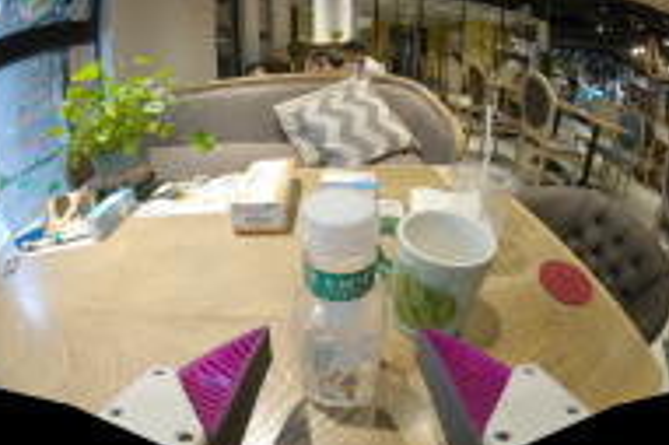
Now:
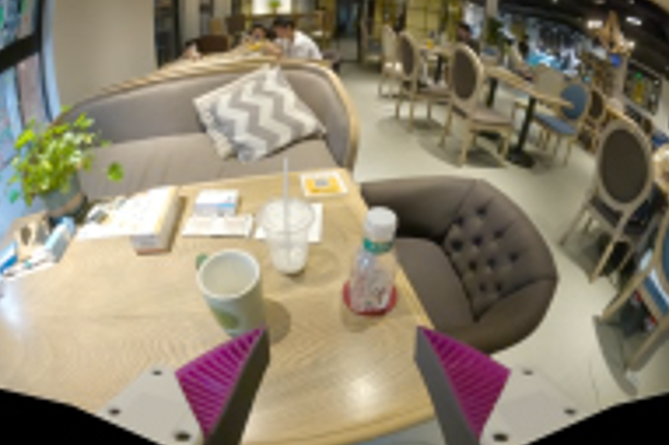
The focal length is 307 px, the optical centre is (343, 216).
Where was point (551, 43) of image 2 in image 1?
[597, 78]
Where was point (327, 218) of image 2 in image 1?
[489, 207]
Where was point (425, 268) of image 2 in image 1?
hidden
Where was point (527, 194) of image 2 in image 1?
hidden
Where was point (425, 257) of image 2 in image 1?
hidden
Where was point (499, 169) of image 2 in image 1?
hidden
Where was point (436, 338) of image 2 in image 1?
on the gripper
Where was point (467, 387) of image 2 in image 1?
on the gripper
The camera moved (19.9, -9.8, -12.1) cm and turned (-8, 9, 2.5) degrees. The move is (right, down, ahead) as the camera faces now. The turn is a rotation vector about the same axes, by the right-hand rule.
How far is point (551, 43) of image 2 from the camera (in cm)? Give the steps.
Match in image 1: (597, 78)
Lens distortion: too large to triangulate
Depth by eye ≈ 516.4 cm
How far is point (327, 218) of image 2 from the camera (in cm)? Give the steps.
Match in image 1: (489, 207)
Lens distortion: too large to triangulate
Depth by eye ≈ 63.0 cm
